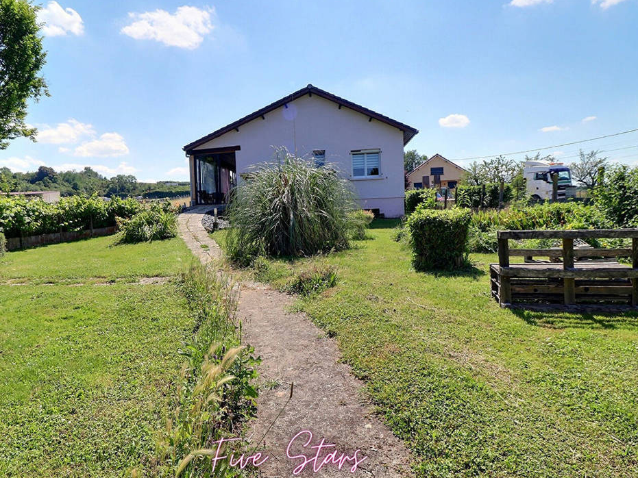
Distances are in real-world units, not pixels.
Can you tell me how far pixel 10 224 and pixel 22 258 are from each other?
270 cm

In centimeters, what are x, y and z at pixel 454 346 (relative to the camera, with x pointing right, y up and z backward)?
(138, -111, -385)

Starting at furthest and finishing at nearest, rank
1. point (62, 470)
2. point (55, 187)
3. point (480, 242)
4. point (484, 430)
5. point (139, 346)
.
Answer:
point (55, 187)
point (480, 242)
point (139, 346)
point (484, 430)
point (62, 470)

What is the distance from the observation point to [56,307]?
5.03 meters

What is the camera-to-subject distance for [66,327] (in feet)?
14.0

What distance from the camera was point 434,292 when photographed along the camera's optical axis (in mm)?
5762

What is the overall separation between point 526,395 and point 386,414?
1.14 meters

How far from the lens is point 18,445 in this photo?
7.37 feet

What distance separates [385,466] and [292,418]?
0.76 meters

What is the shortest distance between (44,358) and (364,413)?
3281 millimetres

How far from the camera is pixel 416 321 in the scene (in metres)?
4.54

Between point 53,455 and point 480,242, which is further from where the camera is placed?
point 480,242

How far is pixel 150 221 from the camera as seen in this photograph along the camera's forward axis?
12.9 m

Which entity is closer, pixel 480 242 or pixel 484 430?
pixel 484 430

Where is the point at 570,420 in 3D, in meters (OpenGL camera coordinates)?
(1.73, -1.26, -2.68)

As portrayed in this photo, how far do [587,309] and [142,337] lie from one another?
5.52 metres

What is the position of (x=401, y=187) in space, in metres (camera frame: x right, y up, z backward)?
(4.09, 2.61, -18.31)

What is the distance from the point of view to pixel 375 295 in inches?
219

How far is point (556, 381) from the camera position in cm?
317

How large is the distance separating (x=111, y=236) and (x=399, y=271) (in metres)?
12.5

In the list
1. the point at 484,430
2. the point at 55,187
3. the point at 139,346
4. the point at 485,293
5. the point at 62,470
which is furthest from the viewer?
the point at 55,187

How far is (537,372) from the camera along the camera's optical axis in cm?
332

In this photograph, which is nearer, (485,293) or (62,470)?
(62,470)
